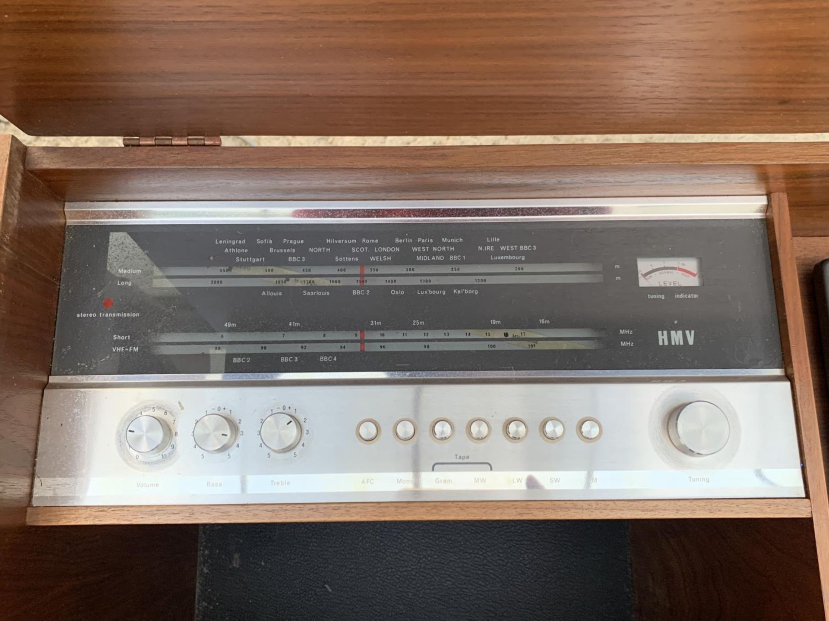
How long is the chrome trim strip at (412, 373), as best you can tell in centimetres? Answer: 39.8 cm
Give me the longest visible dimension of the radio frequency scale at (416, 353). Use centimetres. Answer: 39.5 cm
Any idea how far the brass hinge at (174, 141) is from the radio frequency scale at (416, 353) in centimetres? Answer: 17.6 cm
What's the span of the row of push buttons at (481, 430) along its longest direction in centimetres? Answer: 12.9 cm
Figure out the length of the brass hinge at (174, 141). Use centimetres. Answer: 5.3 cm
Along the viewing direction, how far away is the row of push buttons at (481, 430) in centimetres? Answer: 43.4 cm
